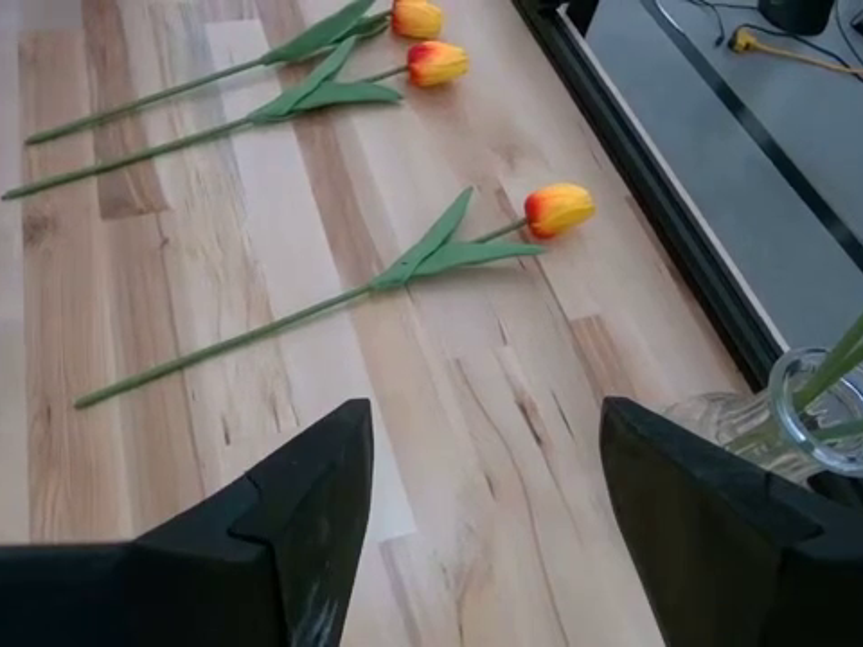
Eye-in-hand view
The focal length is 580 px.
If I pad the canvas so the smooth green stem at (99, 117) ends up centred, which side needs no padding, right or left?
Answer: Right.
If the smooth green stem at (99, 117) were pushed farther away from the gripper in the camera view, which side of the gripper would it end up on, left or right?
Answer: Left.
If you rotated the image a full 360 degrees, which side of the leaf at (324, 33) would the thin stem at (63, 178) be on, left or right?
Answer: Left.
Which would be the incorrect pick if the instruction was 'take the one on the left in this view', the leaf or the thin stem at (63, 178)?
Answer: The leaf.
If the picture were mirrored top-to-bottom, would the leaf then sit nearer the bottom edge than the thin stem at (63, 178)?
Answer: Yes.
